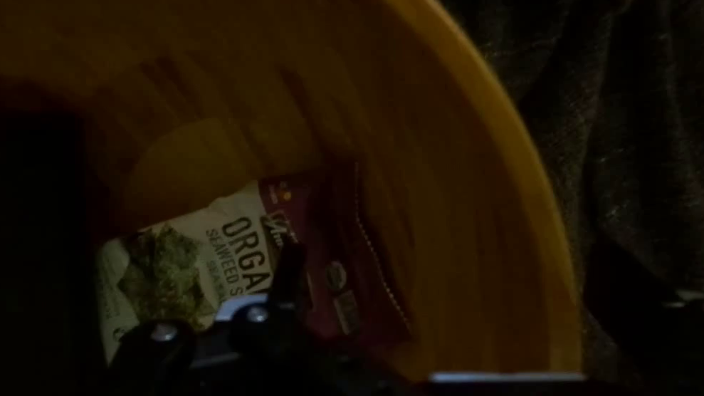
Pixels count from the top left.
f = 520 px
Compute the depth of point x=323, y=137 in camera coordinates. Tell me briefly.
Answer: 23.0 centimeters.
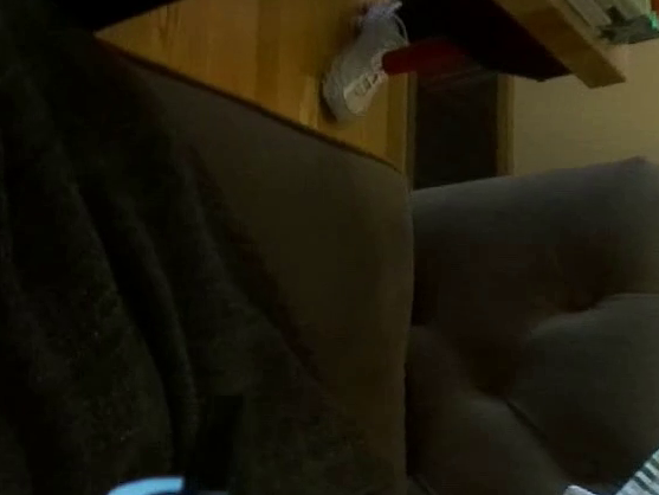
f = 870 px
Compute the depth of point x=600, y=430 in camera coordinates. Tell me briefly.
Answer: 80.1 centimeters.
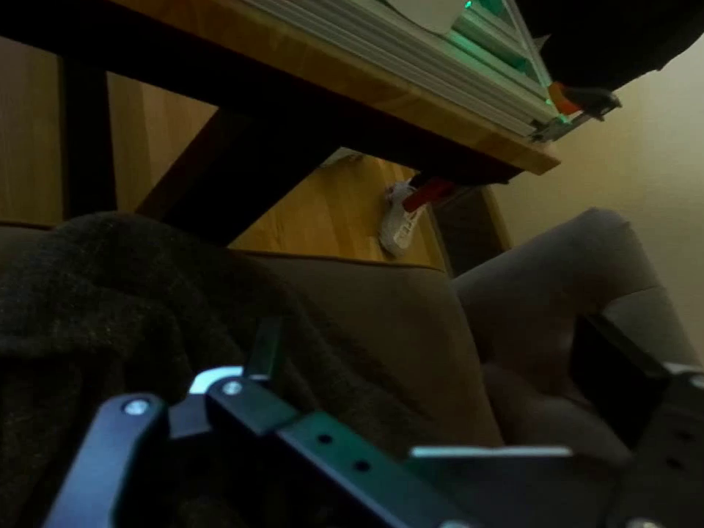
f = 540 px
Compute the depth of point x=388, y=504 in camera coordinates. Tell me briefly.
Answer: 7.4 centimeters.
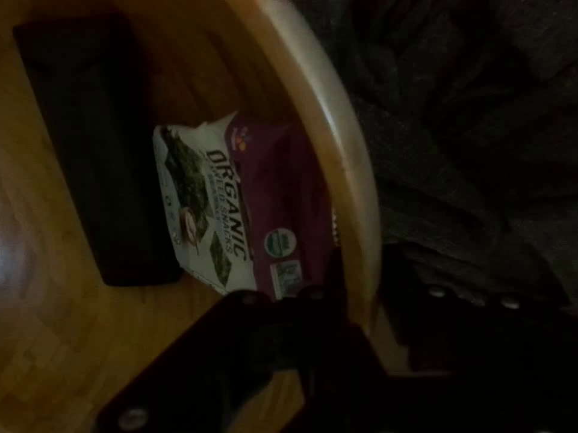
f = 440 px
Compute the depth of point x=512, y=45 in camera coordinates. Tell me briefly.
Answer: 42.5 centimeters.
